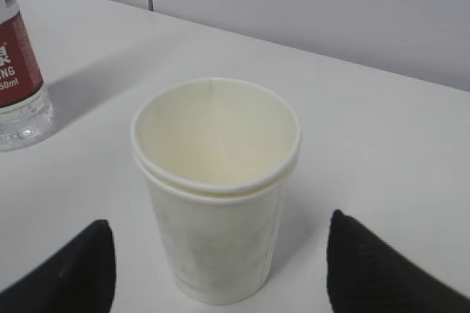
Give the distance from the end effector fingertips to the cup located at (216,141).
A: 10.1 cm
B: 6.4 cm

A: 10.1 cm

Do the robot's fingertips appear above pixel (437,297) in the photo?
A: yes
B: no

A: yes

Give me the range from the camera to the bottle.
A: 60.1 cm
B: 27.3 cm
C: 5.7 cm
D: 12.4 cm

B: 27.3 cm

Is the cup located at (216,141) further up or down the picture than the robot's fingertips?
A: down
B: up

B: up

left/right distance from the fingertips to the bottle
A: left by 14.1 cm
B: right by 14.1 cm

A: left by 14.1 cm

